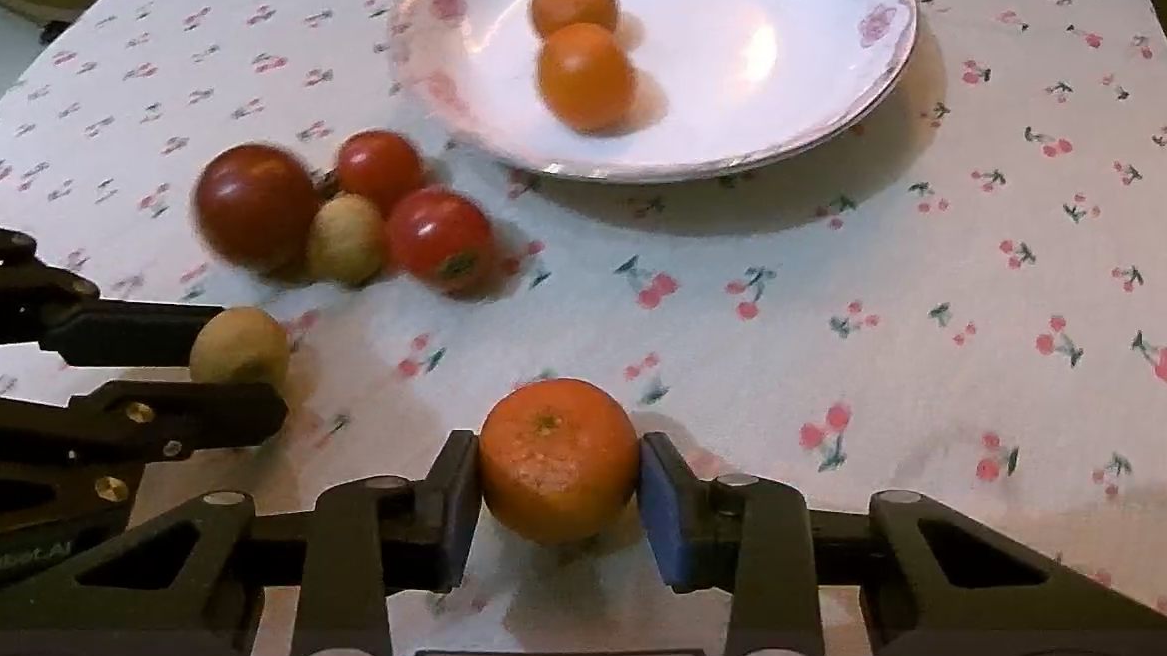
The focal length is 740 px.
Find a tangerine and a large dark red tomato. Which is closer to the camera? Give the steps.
Tangerine: pixel (558, 455), depth ≈ 13.0 cm
Large dark red tomato: pixel (254, 203), depth ≈ 20.6 cm
Compare the depths: 13.0 < 20.6
Answer: tangerine
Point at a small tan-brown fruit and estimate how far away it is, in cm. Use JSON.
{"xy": [238, 347], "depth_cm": 18.2}
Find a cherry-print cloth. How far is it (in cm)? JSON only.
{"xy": [1008, 217], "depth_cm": 20.1}
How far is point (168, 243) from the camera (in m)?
0.244
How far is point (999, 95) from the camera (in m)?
0.231
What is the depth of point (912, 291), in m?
0.193
